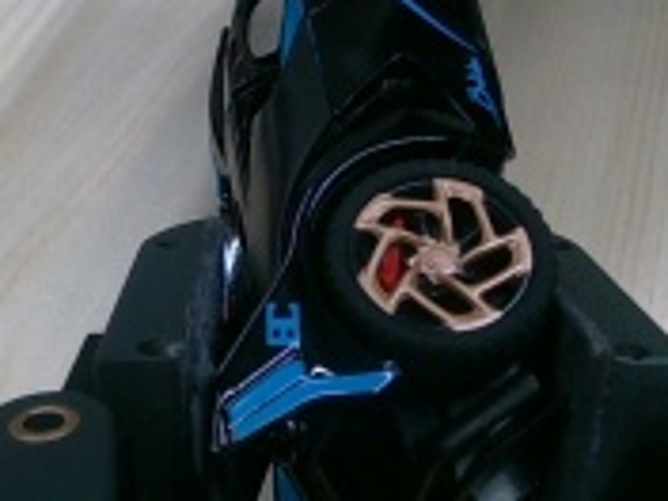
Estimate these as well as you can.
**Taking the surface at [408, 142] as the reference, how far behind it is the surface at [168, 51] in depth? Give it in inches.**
4 inches.

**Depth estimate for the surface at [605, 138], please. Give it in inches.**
7 inches.

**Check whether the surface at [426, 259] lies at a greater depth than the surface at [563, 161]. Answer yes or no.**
No.

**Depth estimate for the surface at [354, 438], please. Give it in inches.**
3 inches.

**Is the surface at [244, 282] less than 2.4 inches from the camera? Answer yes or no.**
No.

